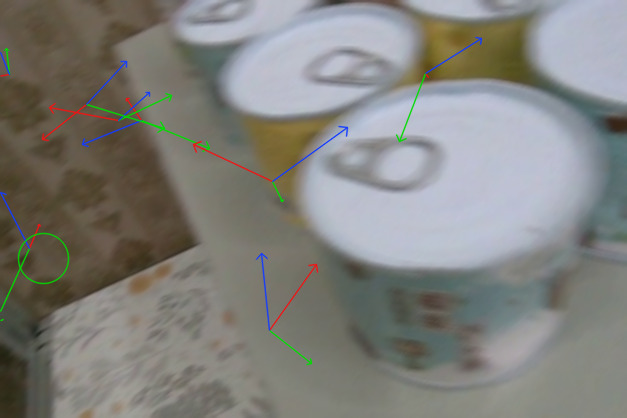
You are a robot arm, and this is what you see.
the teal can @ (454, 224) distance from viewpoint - 11.6 centimeters
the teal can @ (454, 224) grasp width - 7.7 centimeters
